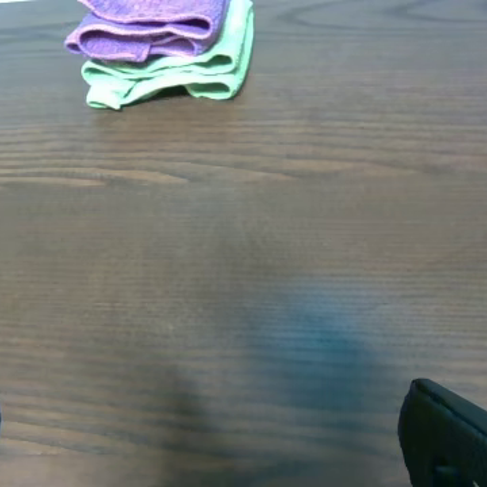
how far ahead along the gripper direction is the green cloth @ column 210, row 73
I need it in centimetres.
31.5 centimetres.

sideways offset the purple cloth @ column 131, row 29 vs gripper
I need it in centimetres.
4.9 centimetres left.

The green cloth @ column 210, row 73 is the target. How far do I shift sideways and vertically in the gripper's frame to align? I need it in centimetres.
1.4 centimetres right / 3.9 centimetres up.

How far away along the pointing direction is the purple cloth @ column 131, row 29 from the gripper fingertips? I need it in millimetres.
314 millimetres.

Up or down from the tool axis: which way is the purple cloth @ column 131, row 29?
Up.

